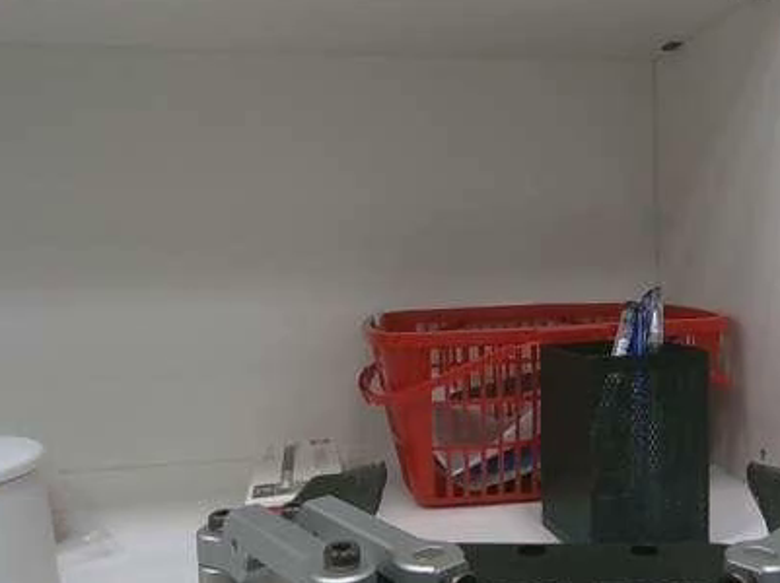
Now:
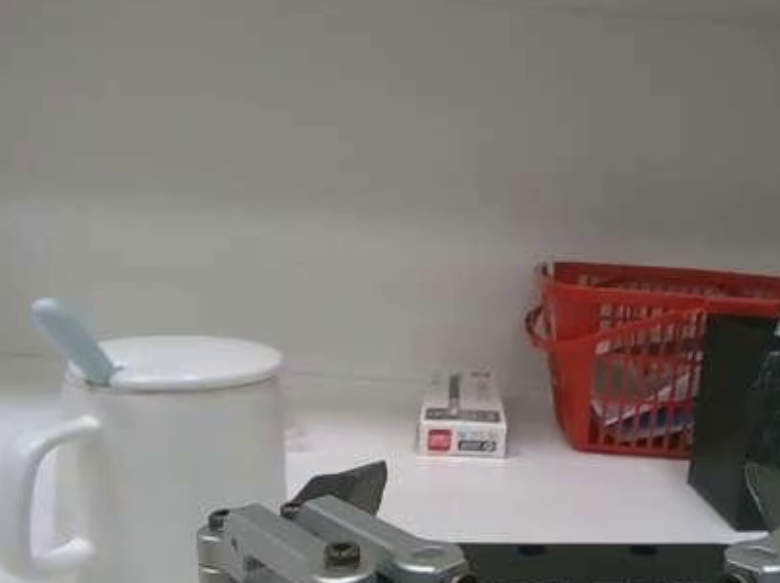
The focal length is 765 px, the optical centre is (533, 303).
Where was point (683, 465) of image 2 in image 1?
[536, 507]
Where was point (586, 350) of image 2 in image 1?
[423, 400]
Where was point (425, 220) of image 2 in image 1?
[238, 283]
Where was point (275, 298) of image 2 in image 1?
[70, 387]
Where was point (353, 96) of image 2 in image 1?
[142, 155]
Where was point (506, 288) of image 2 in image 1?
[336, 346]
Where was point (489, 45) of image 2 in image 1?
[290, 93]
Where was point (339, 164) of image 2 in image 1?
[133, 231]
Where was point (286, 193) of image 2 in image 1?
[73, 268]
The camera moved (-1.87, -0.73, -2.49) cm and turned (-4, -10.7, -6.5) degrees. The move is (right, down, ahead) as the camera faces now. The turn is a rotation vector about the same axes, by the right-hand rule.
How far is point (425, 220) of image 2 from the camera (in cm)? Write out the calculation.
Same point in image 1: (238, 283)
Lens distortion: small
With the camera's turn undone = (238, 283) rotated by (4, 10.7, 6.5) degrees = (398, 208)
Shift in x = 398 - 425 = -27 px
Pixels from centre = 398 - 533 = -135 px
Depth = (focal length * move right - pixels from centre * move ahead) / shift = (765 * (-1.87) - (-135) * (-2.49)) / (-27) = (-1430.55 - 336.15) / (-27) = -1766.7 / (-27) = 65.4 cm
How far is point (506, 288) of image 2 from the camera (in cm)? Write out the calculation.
Same point in image 1: (336, 346)
Lens distortion: small
With the camera's turn undone = (336, 346) rotated by (4, 10.7, 6.5) degrees = (482, 278)
Shift in x = 482 - 506 = -24 px
Pixels from centre = 482 - 533 = -51 px
Depth = (focal length * move right - pixels from centre * move ahead) / shift = (765 * (-1.87) - (-51) * (-2.49)) / (-24) = (-1430.55 - 126.99) / (-24) = -1557.54 / (-24) = 64.9 cm
